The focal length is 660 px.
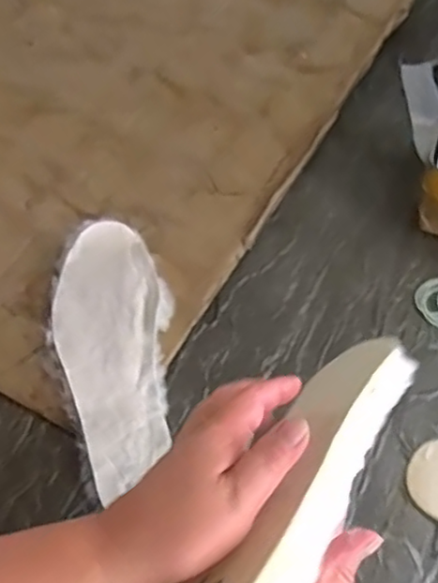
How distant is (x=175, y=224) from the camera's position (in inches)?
26.22

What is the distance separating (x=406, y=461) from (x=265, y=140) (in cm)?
36.7

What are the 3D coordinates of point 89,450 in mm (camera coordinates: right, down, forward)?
(-105, 130, 540)

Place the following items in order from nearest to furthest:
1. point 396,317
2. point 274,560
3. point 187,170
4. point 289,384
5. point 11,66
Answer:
point 274,560
point 289,384
point 396,317
point 187,170
point 11,66

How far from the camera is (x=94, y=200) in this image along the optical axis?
69.7cm

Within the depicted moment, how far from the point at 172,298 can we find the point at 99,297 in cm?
6.5

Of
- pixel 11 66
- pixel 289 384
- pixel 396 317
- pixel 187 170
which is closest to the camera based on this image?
pixel 289 384

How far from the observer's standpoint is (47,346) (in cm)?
59.3

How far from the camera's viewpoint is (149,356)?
22.65 inches

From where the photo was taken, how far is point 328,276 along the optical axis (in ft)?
2.080

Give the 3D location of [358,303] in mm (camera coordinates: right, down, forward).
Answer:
(133, 11, 614)

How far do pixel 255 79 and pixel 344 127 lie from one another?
0.114 m

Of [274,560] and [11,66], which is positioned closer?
[274,560]

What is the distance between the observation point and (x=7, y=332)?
0.621m

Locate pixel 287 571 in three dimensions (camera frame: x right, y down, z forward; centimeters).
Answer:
(3.2, 13.1, 29.6)

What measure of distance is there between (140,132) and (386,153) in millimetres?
268

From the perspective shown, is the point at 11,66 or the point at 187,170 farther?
the point at 11,66

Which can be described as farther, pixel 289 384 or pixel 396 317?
pixel 396 317

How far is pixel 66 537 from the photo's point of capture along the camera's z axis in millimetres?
319

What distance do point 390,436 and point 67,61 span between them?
554 millimetres

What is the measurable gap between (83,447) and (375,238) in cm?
34.0

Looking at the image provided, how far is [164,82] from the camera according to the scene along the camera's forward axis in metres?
0.773

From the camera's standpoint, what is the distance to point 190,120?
0.736 m
